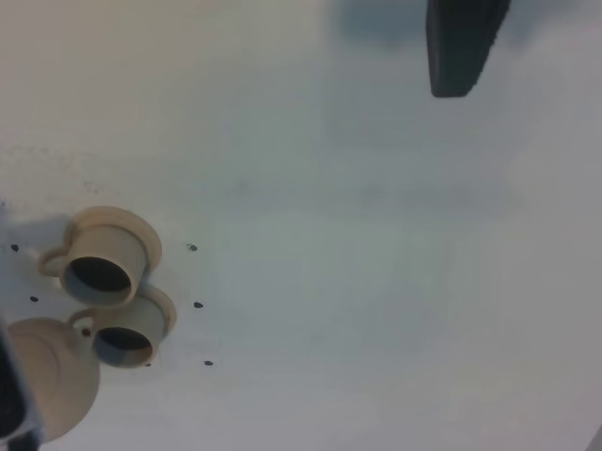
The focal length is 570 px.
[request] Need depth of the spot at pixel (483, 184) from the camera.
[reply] The spot at pixel (483, 184) sits about 0.317 metres away.
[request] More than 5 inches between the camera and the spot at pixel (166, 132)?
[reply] yes
